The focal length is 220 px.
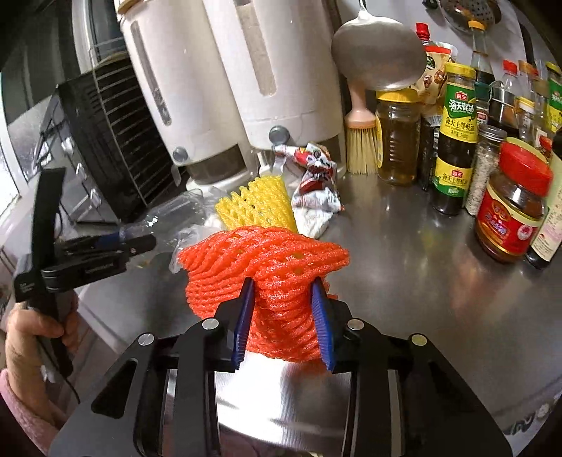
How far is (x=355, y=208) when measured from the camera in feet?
0.859

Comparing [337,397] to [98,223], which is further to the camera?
[98,223]

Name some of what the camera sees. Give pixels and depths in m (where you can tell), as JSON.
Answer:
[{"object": "yellow foam net", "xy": [256, 204]}, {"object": "orange foam net", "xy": [267, 267]}, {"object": "hanging ladle", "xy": [379, 53]}, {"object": "brush", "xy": [362, 141], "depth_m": 0.285}, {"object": "red-white snack wrapper", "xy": [316, 183], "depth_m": 0.242}]

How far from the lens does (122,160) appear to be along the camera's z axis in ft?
1.075

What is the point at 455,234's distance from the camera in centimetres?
19.0

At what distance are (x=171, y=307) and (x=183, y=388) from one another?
192mm

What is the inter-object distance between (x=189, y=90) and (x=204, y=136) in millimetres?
81

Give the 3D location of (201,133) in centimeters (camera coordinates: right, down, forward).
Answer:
(-12.2, -15.2, 29.6)

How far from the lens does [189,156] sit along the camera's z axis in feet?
1.040

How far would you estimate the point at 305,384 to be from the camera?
0.423ft

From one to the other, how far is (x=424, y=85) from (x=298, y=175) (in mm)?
224

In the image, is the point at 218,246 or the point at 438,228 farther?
the point at 438,228

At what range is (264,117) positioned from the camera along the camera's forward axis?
0.248 meters

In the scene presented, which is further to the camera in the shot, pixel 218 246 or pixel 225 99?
pixel 225 99

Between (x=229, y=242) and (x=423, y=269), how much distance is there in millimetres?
180

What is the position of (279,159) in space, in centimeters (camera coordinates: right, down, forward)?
(-0.1, -8.8, 25.6)

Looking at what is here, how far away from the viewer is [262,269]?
112 mm

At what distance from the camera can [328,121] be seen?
25.5 cm
